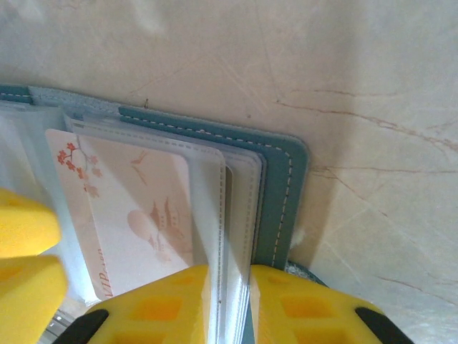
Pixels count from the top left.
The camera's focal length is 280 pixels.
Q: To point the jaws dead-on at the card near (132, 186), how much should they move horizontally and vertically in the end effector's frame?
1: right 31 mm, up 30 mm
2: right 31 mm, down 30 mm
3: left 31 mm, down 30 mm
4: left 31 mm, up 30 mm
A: 4
